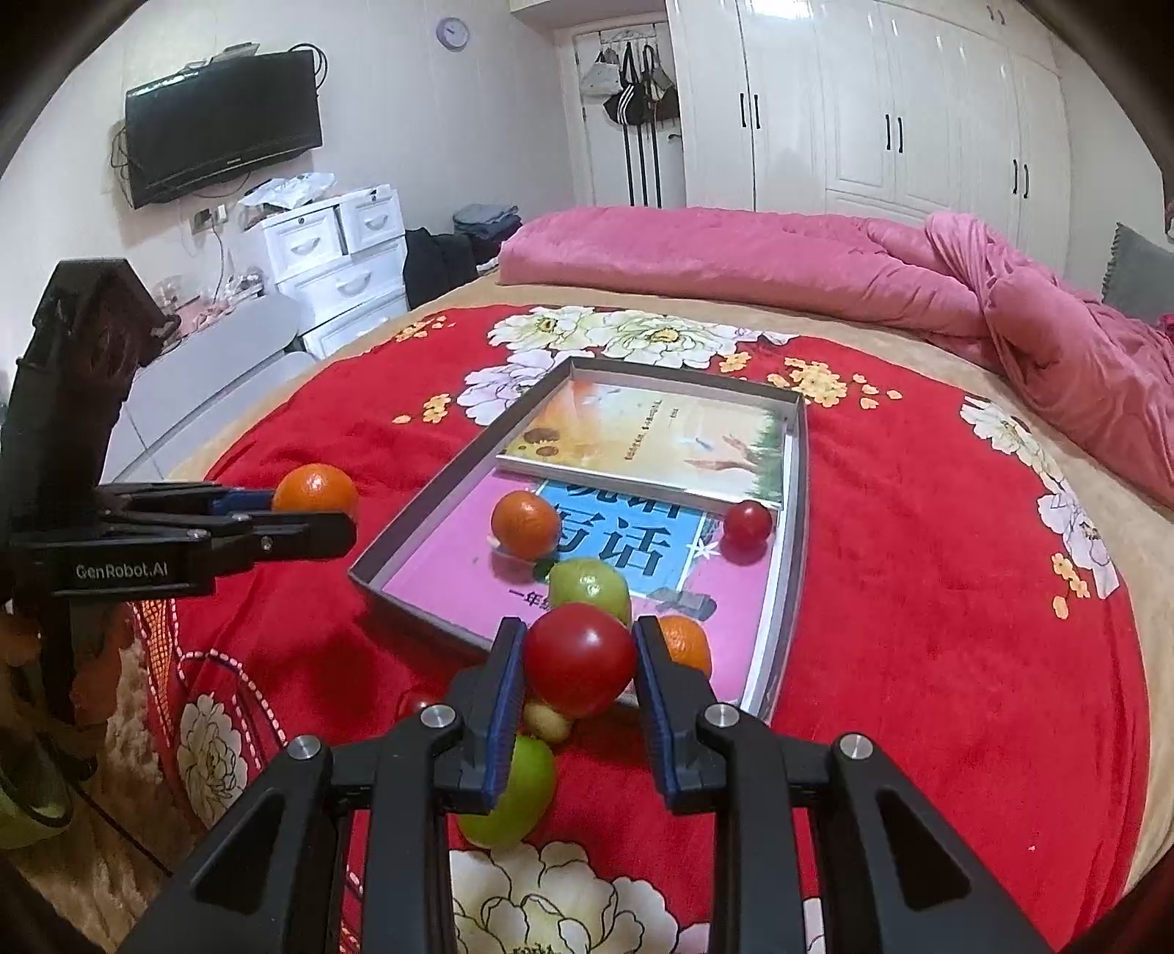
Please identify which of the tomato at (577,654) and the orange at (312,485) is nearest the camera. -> tomato
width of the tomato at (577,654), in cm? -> 2.7
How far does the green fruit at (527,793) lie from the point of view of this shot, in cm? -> 15.0
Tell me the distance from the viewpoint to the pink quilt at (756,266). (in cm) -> 60.7
